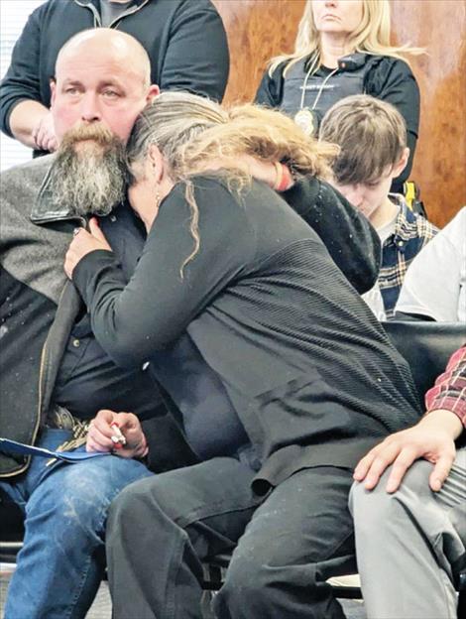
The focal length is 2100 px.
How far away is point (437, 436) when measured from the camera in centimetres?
346

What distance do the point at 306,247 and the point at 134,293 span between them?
0.34 m

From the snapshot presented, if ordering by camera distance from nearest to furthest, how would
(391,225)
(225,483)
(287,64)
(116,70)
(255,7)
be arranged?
(225,483) < (116,70) < (391,225) < (287,64) < (255,7)

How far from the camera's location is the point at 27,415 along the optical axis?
13.9 feet

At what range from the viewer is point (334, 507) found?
3533 millimetres

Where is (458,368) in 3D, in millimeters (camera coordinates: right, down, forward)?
(407, 106, 3776)

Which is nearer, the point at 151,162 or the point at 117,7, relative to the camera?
the point at 151,162

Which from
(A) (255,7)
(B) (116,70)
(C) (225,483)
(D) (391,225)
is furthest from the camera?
(A) (255,7)

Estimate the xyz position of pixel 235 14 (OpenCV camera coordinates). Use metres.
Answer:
(0.01, -1.29, 9.17)

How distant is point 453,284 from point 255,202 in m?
1.17

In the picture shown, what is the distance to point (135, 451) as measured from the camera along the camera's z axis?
420 cm

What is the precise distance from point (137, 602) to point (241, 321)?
57cm

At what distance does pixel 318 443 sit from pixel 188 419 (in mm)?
341

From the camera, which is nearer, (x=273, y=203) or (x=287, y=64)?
(x=273, y=203)

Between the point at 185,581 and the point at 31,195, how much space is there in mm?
1214

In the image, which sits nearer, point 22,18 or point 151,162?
point 151,162

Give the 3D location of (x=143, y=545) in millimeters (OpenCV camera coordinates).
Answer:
(-153, 403, 3583)

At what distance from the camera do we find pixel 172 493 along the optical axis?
368 cm

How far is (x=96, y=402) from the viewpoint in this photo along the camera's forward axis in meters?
4.32

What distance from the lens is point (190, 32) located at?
5.96m

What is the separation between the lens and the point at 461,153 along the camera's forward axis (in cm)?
900

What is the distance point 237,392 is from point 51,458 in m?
0.58

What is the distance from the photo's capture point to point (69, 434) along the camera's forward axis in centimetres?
431
